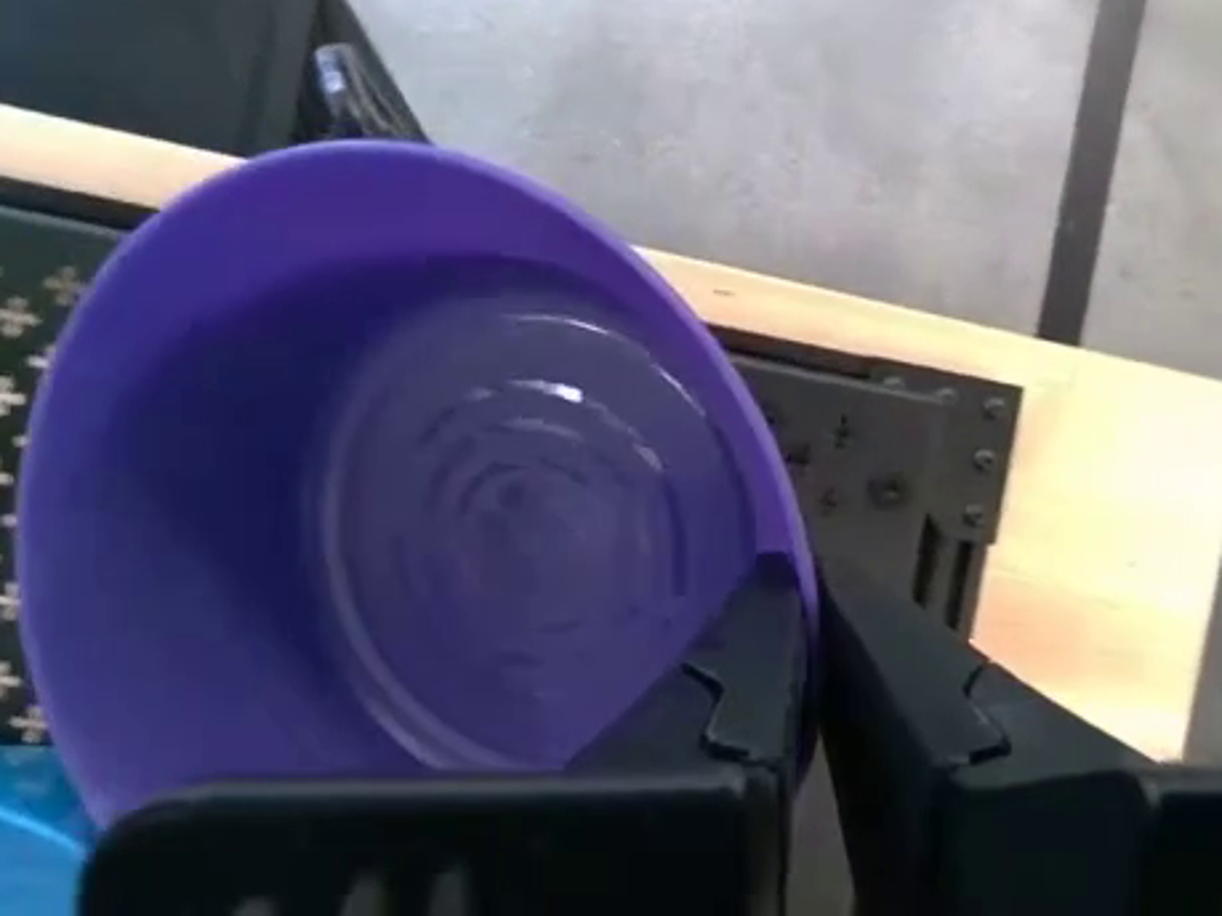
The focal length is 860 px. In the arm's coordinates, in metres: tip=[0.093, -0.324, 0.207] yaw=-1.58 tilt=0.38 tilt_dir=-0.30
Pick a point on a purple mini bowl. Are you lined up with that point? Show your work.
Purple mini bowl: pixel (408, 501)
Where the gripper would land: (692, 492)
Gap right in the picture: about -0.060 m
Gap up in the picture: about 0.007 m
Picture right, in the arm's axes = (cos(yaw), sin(yaw)) = (cos(-1.58), sin(-1.58)) = (-0.009, -1.000)
Picture up, in the arm's axes = (-sin(yaw), cos(yaw)) = (1.000, -0.009)
Move = gap right * picture right + gap up * picture up = -0.060 * (-0.009, -1.000) + 0.007 * (1.000, -0.009) = (0.008, 0.060) m
New position = tip + move = (0.093, -0.324) + (0.008, 0.060) = (0.101, -0.264) m
Length of the move = sqrt(0.008^2 + 0.060^2) = 0.061 m
Lined up (within 0.02 m)? 0.061 >= 0.02, so no
